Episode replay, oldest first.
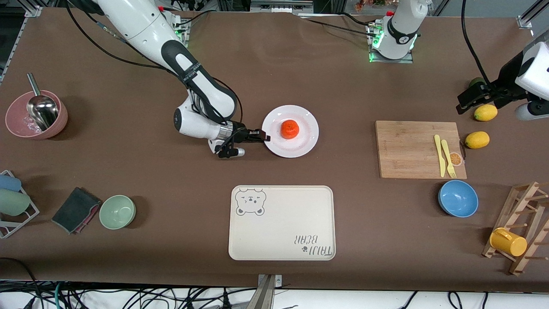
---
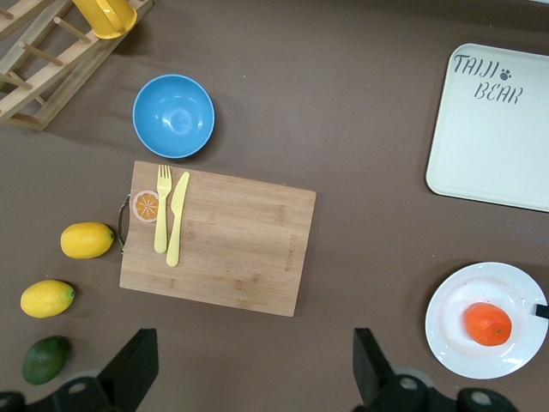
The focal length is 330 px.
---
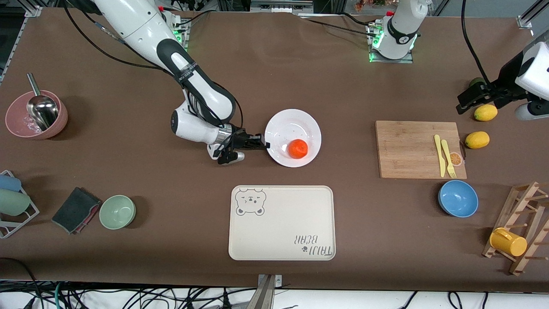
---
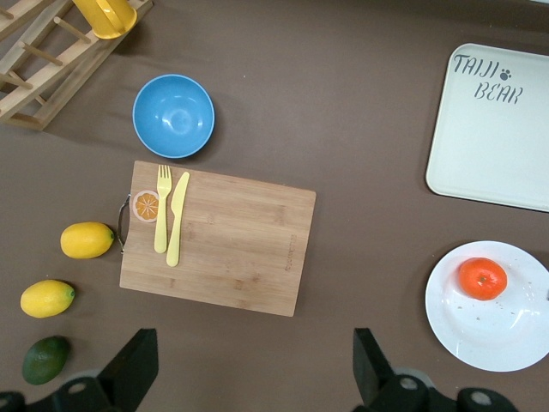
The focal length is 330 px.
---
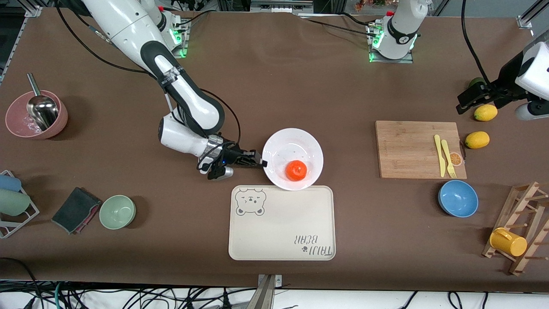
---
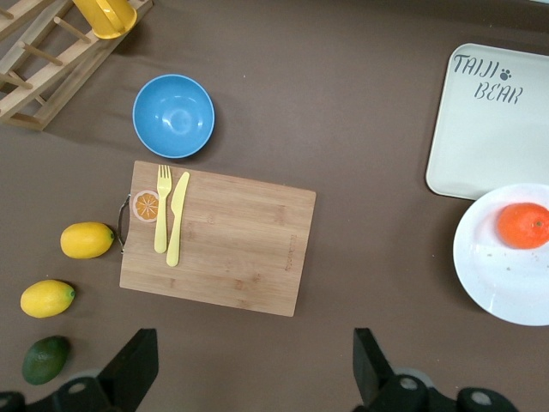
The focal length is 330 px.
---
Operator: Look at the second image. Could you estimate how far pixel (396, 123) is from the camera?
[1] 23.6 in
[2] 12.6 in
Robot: 1
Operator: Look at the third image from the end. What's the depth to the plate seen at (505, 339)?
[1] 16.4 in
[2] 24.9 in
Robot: 2
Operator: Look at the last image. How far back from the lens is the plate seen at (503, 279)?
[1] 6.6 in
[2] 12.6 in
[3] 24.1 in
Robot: 3
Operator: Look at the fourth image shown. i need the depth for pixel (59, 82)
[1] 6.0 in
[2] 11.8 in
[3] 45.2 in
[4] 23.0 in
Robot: 4
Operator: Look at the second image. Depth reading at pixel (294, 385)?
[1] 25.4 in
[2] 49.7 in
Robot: 1
